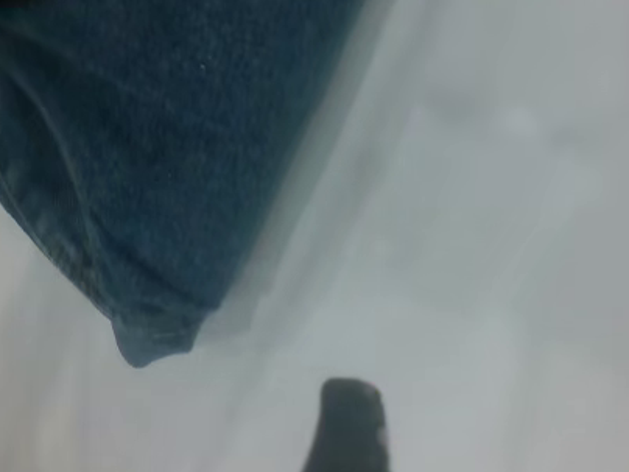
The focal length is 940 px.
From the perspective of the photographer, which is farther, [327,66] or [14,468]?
[14,468]

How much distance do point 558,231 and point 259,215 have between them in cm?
9.2

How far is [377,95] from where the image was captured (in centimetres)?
25.2

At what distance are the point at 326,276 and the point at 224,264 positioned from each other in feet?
0.11

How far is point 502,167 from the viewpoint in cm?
23.1

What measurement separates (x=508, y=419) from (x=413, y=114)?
0.08m

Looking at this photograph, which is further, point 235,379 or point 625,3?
point 235,379

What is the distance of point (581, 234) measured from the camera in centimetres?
22.2

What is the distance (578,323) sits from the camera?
8.93 inches

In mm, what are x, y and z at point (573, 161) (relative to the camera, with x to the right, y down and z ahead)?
(59, -17, 219)

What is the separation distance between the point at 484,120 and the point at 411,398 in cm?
8.0

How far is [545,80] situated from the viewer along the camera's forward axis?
21.9 cm

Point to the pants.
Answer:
(200,73)

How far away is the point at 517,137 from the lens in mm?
227

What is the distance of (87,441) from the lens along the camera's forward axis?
15.03 inches

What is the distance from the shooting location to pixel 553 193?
0.734ft

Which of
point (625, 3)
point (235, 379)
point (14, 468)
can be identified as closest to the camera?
point (625, 3)

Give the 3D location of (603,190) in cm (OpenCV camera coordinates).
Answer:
(6.4, -1.0, 21.6)
